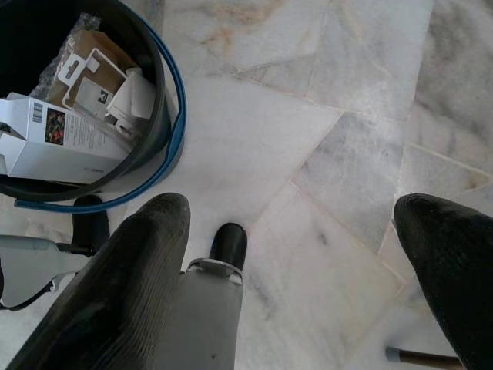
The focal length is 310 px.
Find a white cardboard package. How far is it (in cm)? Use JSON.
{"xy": [51, 144], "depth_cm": 42.4}
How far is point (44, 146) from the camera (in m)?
0.416
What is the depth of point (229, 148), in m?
0.630
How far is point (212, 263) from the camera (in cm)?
32.4
